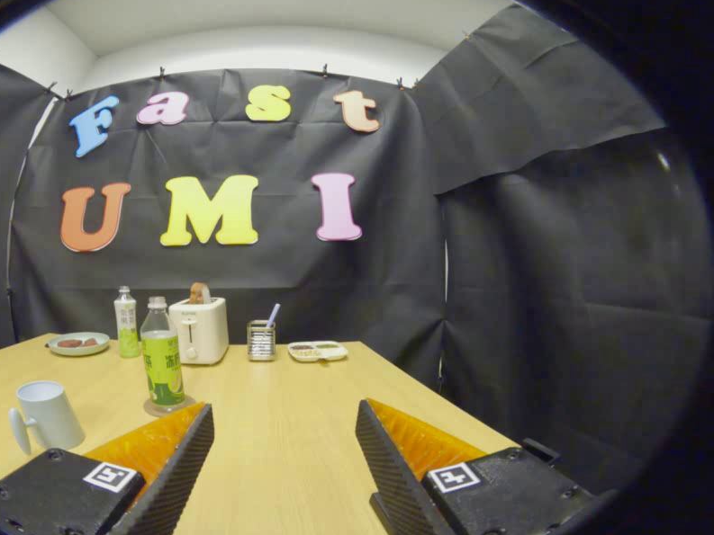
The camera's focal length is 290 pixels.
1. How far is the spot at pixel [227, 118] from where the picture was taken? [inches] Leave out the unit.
37.7
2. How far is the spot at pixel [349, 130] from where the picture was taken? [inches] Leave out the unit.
43.3
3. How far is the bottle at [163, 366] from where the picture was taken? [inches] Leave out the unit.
13.5
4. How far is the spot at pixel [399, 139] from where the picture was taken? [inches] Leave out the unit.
44.5
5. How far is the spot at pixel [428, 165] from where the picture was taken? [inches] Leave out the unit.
43.9
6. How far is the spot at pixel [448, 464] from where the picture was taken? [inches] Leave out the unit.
3.1
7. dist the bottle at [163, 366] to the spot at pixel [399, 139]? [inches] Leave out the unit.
48.4
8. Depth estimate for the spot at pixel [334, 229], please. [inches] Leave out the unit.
40.2
